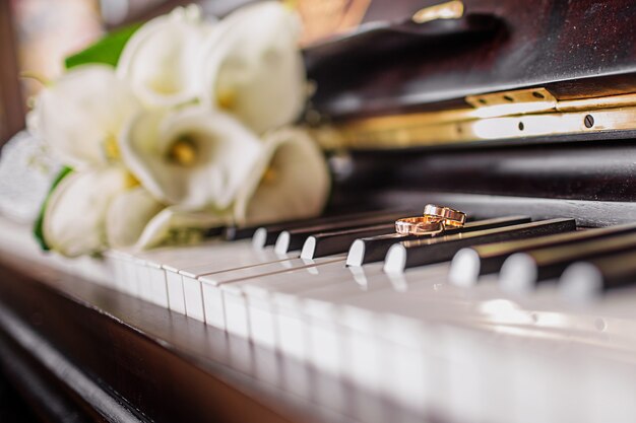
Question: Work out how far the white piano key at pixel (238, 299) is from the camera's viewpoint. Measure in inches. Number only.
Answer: 14.4

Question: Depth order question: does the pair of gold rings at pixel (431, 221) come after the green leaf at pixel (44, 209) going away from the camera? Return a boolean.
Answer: False

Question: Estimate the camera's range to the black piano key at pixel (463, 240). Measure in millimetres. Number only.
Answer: 390

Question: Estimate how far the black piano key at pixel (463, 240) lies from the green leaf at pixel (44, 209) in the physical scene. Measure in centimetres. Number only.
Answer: 26.6

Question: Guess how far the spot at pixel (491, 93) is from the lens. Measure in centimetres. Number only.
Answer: 46.6

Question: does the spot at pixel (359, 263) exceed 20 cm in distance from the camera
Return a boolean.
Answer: True

